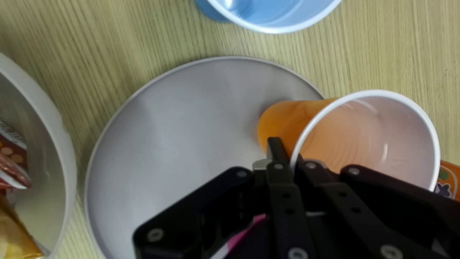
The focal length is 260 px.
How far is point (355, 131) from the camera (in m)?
0.197
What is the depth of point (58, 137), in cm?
14.5
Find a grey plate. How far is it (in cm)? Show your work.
Location: (178, 135)
Edges: (85, 212), (278, 64)
Size in the image = sqrt((278 - 85)^2 + (212 - 64)^2) = 243 px
True size: about 22.1 cm
Distance from the camera = focal length * true size / size in the image = 260 * 22.1 / 243 = 23.6 cm
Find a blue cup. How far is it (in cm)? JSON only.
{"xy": [246, 13], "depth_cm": 23.4}
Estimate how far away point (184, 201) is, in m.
0.102
